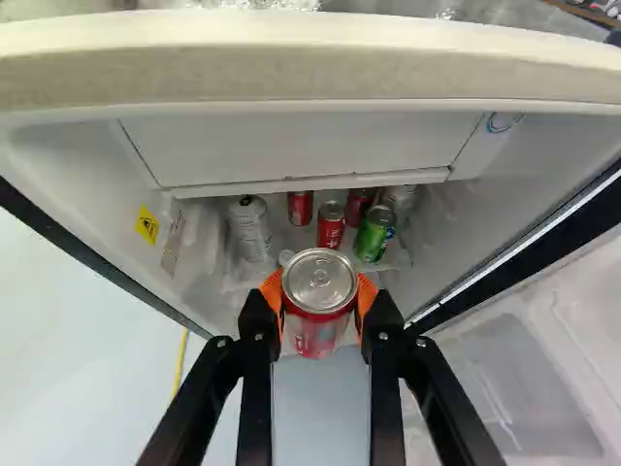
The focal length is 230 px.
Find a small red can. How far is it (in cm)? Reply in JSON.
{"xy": [331, 222], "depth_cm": 42.9}
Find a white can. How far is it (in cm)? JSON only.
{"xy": [246, 213], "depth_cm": 35.9}
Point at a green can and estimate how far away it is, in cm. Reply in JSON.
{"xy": [375, 232], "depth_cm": 41.2}
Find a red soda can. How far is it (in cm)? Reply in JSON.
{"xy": [361, 198], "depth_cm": 47.3}
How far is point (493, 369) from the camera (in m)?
0.270
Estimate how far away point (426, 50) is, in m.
0.101
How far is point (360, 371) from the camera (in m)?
0.728
